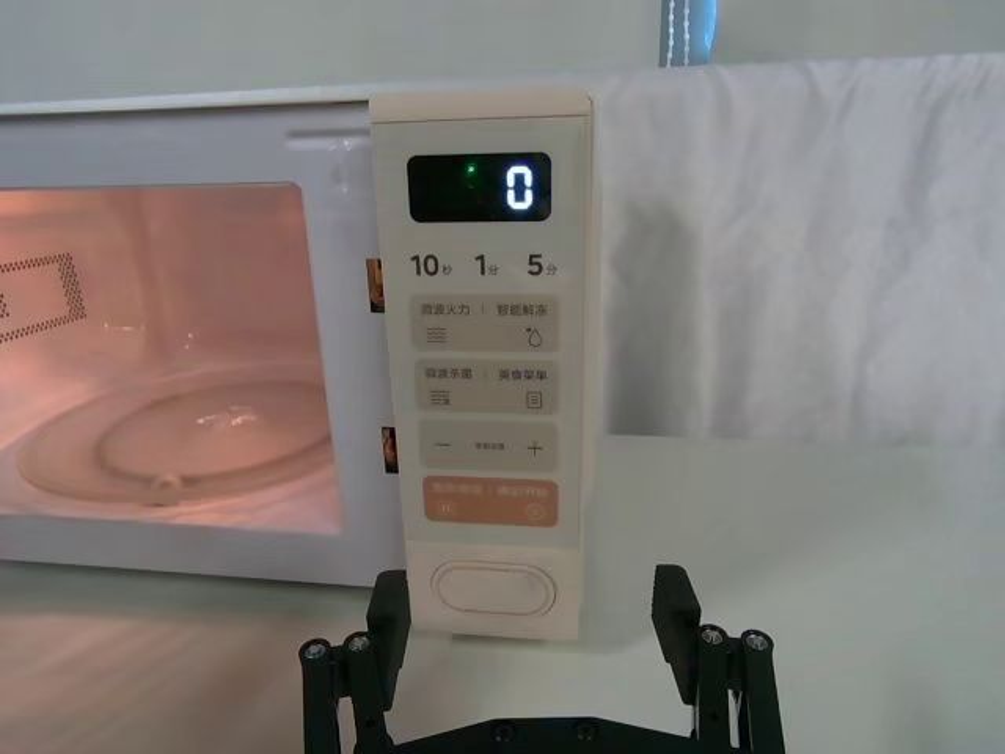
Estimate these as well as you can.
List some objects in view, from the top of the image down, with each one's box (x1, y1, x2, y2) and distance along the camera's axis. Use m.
white cloth: [598, 55, 1005, 446]; 0.542 m
white microwave oven: [0, 88, 598, 636]; 0.247 m
glass turntable plate: [17, 369, 333, 506]; 0.429 m

